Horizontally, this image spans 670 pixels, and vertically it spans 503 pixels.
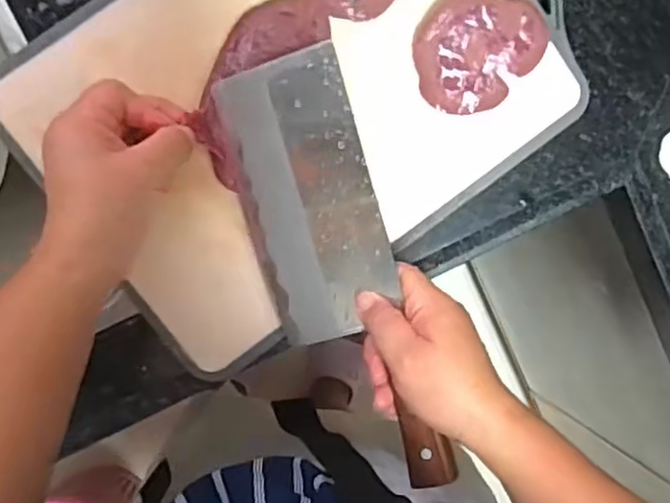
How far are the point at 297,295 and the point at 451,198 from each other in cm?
12.4

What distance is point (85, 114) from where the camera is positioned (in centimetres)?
38.6

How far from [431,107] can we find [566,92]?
0.096 meters

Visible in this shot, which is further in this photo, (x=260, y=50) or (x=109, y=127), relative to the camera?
(x=260, y=50)

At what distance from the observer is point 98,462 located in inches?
46.48

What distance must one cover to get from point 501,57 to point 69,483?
1040 mm

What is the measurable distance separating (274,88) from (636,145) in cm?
27.0

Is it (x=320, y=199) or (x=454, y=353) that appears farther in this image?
(x=320, y=199)

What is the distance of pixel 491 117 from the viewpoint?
1.499 ft

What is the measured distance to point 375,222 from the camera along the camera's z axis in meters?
0.412

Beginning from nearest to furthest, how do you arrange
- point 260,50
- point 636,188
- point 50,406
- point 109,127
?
point 50,406, point 109,127, point 260,50, point 636,188

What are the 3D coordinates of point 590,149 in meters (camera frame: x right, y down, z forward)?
(0.189, -0.075, 0.489)

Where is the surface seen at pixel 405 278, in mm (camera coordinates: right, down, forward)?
(43, 16, 406)

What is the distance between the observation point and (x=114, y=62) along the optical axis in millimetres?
455

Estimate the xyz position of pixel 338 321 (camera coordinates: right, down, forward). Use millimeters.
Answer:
(3, 45, 428)

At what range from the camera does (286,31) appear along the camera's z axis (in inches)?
17.54

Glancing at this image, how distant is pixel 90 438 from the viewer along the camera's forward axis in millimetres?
466

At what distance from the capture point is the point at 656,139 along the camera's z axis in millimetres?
491

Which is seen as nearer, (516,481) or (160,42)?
(516,481)

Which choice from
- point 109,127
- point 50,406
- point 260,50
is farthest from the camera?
point 260,50

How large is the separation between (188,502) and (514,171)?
311 mm

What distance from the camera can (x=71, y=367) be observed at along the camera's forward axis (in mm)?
363

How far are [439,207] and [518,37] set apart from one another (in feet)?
0.406
